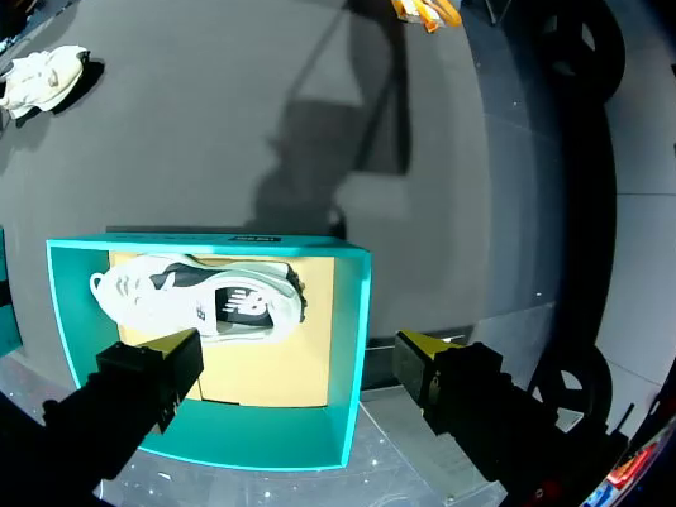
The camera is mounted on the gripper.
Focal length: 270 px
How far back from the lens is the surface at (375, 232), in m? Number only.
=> 0.386
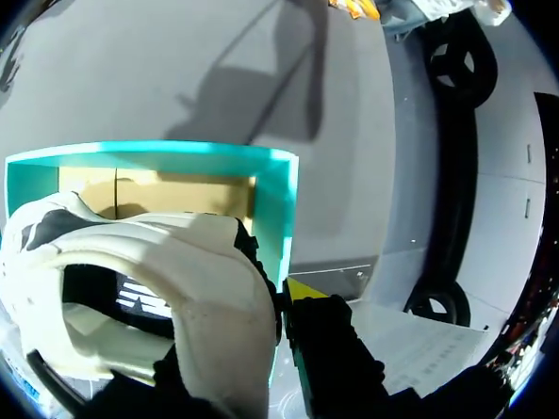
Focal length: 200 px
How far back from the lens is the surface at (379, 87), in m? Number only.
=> 0.325
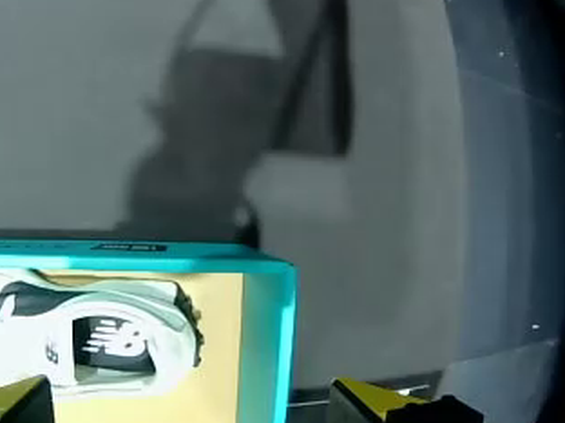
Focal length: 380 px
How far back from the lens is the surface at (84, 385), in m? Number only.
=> 0.243
